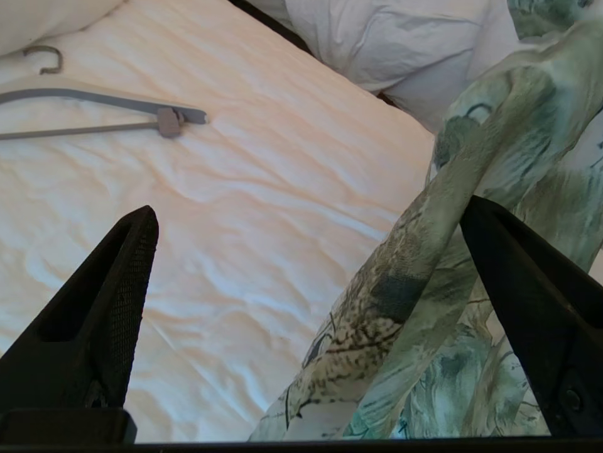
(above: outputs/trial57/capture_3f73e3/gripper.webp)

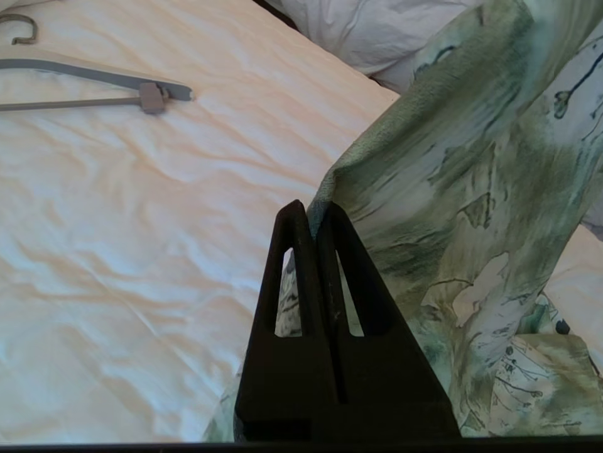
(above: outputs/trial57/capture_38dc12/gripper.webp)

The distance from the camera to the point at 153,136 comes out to 51.2 cm.
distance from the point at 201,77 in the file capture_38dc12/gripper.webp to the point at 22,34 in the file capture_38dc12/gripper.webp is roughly 26.2 cm
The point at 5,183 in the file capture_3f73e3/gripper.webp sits 45.8 cm from the camera.
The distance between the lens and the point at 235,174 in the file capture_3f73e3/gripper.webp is 55.2 cm.
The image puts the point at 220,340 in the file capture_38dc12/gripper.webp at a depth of 38.3 cm.
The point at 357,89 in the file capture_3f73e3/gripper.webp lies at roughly 76.1 cm from the camera.
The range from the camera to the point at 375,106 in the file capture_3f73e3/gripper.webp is 73.4 cm.
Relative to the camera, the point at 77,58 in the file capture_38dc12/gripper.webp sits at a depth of 54.2 cm.
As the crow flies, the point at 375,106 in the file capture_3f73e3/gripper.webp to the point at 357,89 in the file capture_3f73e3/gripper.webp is 5.6 cm.
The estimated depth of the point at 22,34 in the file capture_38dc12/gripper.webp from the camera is 55.8 cm.
